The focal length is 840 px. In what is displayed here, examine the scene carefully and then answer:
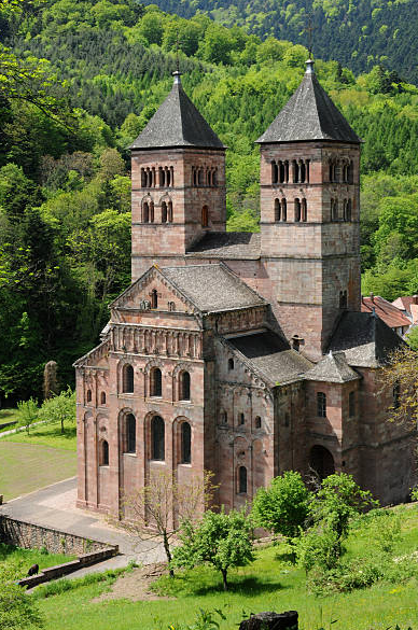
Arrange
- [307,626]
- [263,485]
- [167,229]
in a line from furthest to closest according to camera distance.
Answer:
[167,229]
[263,485]
[307,626]

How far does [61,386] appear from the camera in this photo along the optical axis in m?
79.0

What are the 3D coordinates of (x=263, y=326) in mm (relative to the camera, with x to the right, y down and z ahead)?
(3058, 666, 47106)

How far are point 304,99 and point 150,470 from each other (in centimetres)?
2231

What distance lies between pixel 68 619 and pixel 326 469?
18149 mm

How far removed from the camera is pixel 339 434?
43.3 meters

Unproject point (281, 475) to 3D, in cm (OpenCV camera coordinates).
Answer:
(372, 821, 4289)

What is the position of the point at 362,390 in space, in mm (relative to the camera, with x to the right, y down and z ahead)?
(8142, 4000, 44472)

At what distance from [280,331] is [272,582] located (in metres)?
16.6

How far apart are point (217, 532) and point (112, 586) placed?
6.55 metres

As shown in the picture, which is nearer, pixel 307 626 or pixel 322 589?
pixel 307 626

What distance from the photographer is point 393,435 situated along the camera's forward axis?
4598cm

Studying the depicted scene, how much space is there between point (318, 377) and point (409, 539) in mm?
12980

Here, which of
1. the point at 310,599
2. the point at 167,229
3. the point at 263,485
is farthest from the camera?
the point at 167,229

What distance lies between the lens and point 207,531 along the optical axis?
34.7 metres

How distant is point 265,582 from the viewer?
3392 cm

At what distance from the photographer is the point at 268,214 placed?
4679 centimetres

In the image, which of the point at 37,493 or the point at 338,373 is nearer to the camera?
the point at 338,373

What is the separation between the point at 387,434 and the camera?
4542 centimetres

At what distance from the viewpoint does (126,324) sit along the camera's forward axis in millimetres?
46108

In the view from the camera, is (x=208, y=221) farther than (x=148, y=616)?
Yes

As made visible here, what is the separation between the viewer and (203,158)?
51.6m

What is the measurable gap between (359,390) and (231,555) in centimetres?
1425
